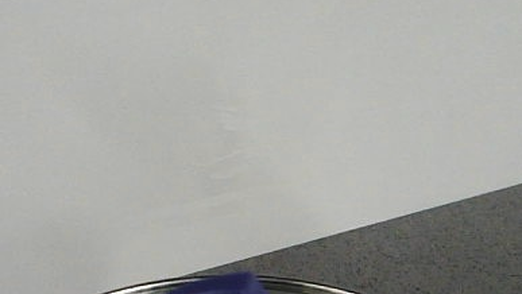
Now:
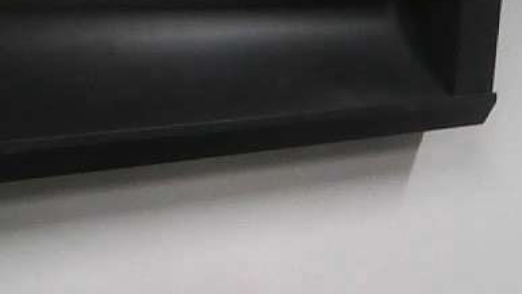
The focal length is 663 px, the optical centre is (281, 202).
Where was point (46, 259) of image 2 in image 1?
out of view
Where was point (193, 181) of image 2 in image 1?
out of view
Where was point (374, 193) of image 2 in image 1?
out of view
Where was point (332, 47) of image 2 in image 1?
out of view
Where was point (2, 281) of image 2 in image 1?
out of view
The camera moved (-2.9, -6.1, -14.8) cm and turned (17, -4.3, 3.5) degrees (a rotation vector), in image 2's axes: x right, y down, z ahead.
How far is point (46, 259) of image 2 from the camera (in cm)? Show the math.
Match in image 1: out of view, so can't triangulate
Estimated depth: about 42.6 cm
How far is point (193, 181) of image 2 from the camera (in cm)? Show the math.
Match in image 1: out of view, so can't triangulate
Estimated depth: about 46.0 cm
